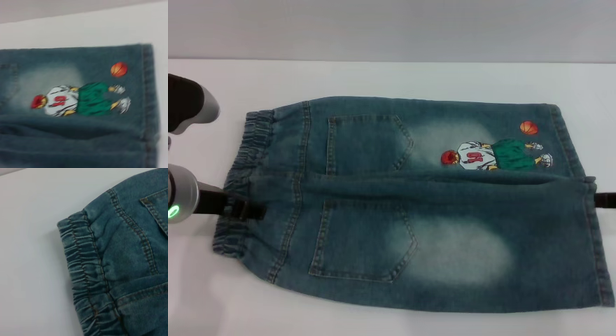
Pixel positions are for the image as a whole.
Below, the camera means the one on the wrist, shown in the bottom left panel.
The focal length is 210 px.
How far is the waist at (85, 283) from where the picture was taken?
About 23.9 cm.

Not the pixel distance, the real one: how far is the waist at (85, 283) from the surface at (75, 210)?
About 12.0 cm.

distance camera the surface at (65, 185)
About 33.6 cm.

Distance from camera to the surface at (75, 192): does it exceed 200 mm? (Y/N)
Y.

